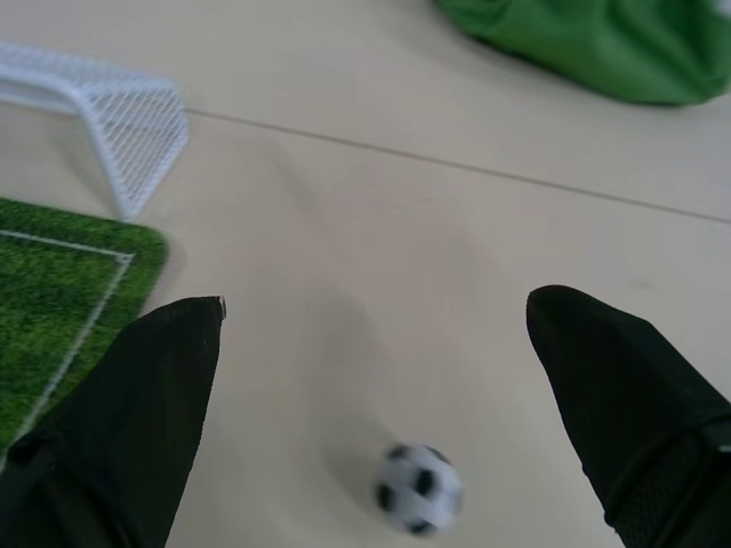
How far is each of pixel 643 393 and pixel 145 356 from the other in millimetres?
74

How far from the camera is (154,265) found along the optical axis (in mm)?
156

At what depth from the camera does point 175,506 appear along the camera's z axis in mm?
74

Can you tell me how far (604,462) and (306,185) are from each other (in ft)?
0.559

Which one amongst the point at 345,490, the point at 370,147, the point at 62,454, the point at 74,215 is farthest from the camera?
the point at 370,147

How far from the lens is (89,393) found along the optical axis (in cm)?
6.1

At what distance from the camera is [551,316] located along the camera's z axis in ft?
0.303

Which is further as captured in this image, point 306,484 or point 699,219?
point 699,219

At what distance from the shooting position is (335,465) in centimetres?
12.8

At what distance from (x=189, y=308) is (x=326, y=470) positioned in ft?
0.227

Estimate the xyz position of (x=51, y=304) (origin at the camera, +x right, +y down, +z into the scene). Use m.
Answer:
(-0.096, 0.010, 0.140)

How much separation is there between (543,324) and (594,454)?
0.028m

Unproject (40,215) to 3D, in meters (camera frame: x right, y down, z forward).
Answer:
(-0.116, -0.021, 0.163)

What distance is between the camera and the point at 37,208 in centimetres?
16.5

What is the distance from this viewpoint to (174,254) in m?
0.173

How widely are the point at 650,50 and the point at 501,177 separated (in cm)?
16.9

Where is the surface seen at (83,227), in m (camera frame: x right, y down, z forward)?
(-0.099, -0.016, 0.162)

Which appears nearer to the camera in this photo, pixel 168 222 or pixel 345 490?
pixel 345 490

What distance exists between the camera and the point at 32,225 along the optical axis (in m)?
0.159

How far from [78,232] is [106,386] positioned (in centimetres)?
12.2

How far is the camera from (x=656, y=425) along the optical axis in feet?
0.205

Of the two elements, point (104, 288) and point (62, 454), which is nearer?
point (62, 454)

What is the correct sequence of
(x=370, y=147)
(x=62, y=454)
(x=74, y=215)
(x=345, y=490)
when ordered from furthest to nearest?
1. (x=370, y=147)
2. (x=74, y=215)
3. (x=345, y=490)
4. (x=62, y=454)
